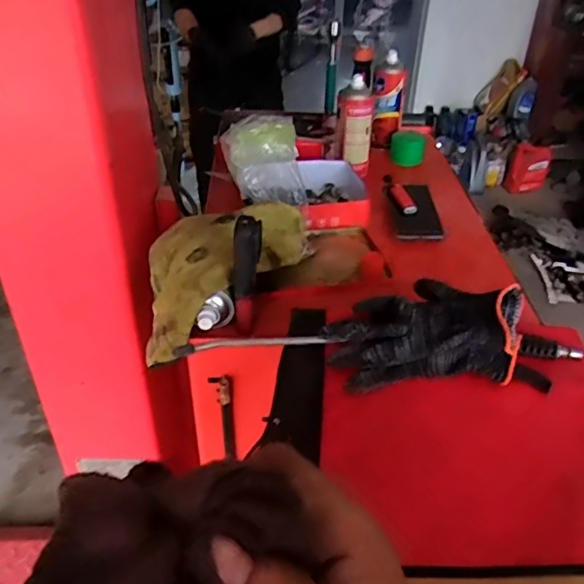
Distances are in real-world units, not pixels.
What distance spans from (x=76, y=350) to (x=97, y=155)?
0.318 m

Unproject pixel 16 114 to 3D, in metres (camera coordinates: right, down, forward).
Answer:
(-0.318, -0.204, 0.672)

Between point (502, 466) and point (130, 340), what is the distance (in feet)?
1.816

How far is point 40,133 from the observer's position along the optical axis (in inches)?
26.83

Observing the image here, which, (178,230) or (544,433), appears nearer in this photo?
(544,433)

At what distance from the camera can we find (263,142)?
86.1 centimetres

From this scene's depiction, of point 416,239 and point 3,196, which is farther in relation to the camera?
point 416,239

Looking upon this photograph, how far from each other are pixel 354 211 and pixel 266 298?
0.244 metres

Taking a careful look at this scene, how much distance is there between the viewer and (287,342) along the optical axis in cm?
62.3

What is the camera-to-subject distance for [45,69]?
25.34 inches

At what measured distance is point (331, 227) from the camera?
0.914 m

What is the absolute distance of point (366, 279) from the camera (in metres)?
0.829

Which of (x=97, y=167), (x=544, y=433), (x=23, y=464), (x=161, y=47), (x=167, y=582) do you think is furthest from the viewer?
(x=161, y=47)

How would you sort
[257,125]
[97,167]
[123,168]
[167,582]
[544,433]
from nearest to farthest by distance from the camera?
[167,582] < [544,433] < [97,167] < [123,168] < [257,125]

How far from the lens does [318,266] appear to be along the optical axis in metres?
0.889

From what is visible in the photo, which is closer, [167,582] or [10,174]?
[167,582]

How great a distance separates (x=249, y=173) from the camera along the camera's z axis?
2.797 ft

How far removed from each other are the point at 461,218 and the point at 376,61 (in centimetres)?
36.6

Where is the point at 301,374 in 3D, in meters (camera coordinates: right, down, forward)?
(0.010, 0.085, 0.597)

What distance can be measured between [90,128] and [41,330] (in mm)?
328

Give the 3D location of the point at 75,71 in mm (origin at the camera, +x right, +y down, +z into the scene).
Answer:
(-235, -240, 634)

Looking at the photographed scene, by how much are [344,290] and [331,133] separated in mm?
397

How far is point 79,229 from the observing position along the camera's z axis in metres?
0.760
